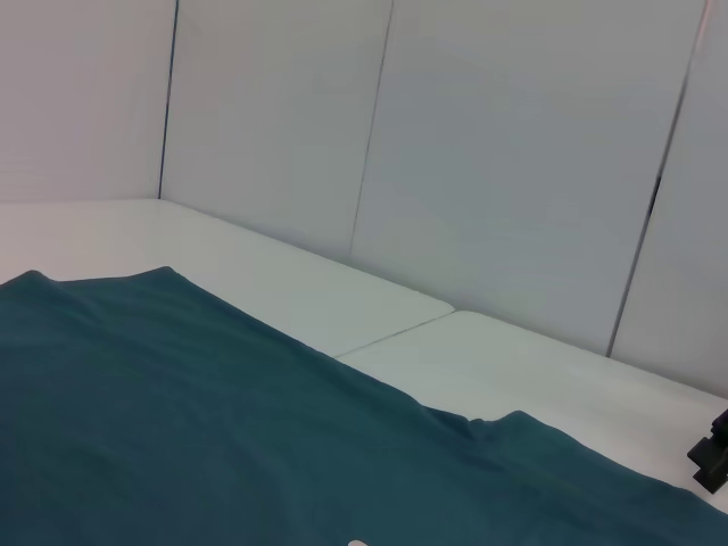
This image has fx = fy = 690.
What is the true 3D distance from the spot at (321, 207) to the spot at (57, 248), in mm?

363 millimeters

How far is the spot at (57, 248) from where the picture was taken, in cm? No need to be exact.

82 centimeters

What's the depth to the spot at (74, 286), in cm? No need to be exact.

70 centimeters

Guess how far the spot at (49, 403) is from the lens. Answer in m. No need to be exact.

0.48 meters

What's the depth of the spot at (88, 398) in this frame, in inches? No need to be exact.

20 inches

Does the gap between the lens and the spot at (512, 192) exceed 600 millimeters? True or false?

True

